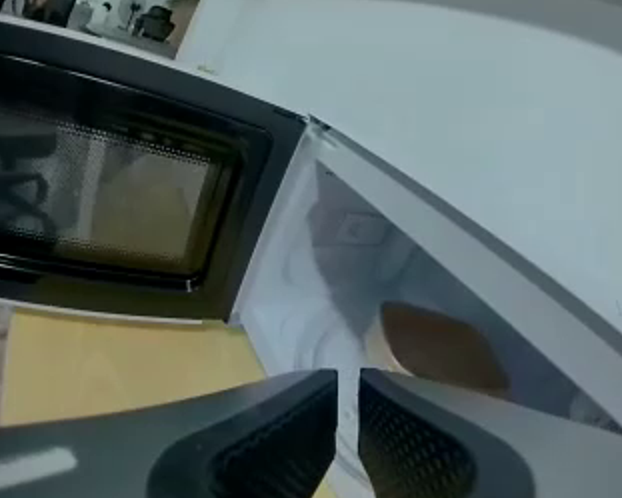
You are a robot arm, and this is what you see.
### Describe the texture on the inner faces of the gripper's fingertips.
A grid of small raised bumps

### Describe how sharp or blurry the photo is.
The photo is rather soft and slightly blurry, with little fine detail.

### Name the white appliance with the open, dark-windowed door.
It is a microwave oven.

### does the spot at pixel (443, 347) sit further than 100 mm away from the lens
yes

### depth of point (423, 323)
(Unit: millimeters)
329 mm

